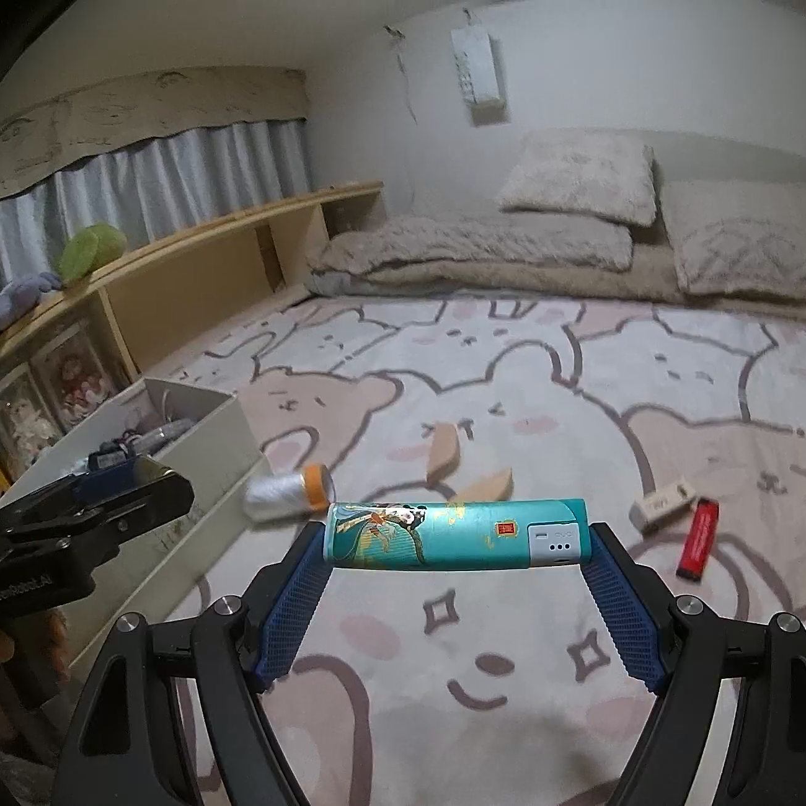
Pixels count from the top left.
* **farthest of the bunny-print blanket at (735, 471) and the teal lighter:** the bunny-print blanket
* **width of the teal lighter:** 0.020 metres
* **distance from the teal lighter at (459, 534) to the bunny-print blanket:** 0.305 metres
